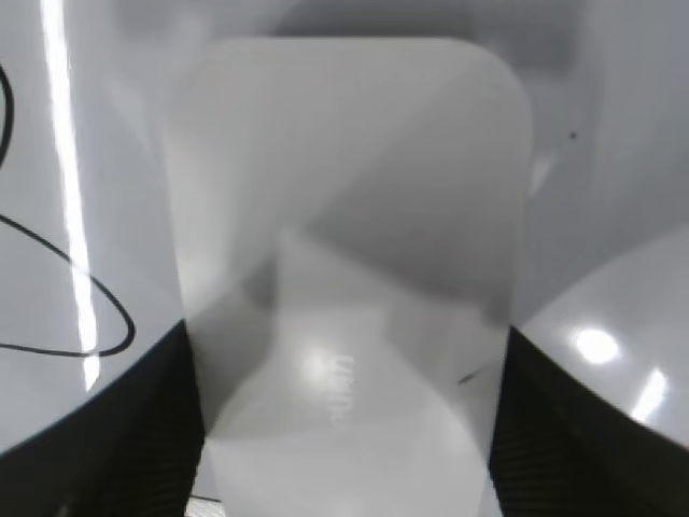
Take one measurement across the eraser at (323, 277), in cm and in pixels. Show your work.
Actual span ≈ 6.1 cm
Opposite edges: (180, 277), (514, 277)
Span in the image = 514 - 180 = 334 px
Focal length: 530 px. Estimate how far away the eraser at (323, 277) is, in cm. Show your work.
Depth = focal length * actual span / span in the image = 530 * 6.1 / 334 = 9.7 cm
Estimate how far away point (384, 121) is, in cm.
8.5
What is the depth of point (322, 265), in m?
0.10
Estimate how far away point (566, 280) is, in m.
0.12
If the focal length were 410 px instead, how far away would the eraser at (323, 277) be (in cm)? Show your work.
Depth = focal length * actual span / span in the image = 410 * 6.1 / 334 = 7.5 cm
